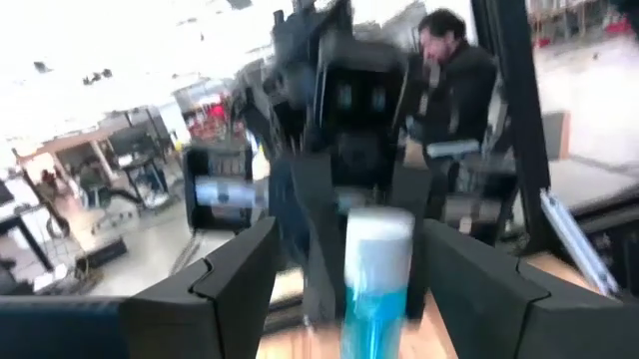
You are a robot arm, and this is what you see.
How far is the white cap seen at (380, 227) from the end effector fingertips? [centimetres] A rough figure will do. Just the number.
1
